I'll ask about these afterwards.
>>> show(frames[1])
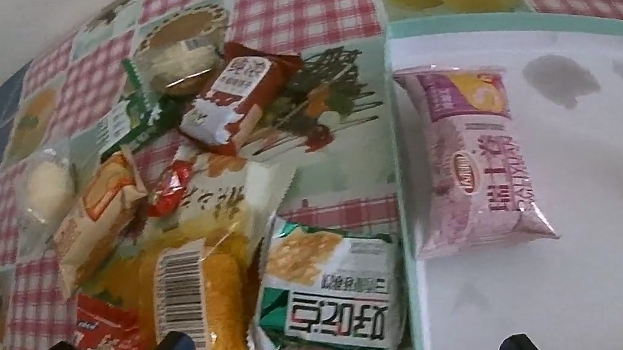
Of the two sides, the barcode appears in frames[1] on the left.
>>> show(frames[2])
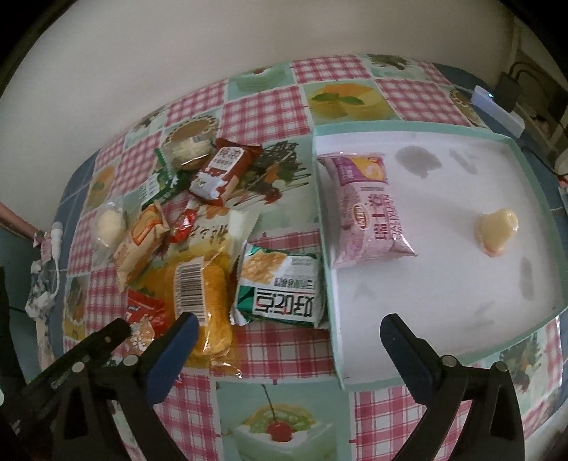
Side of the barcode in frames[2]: left.
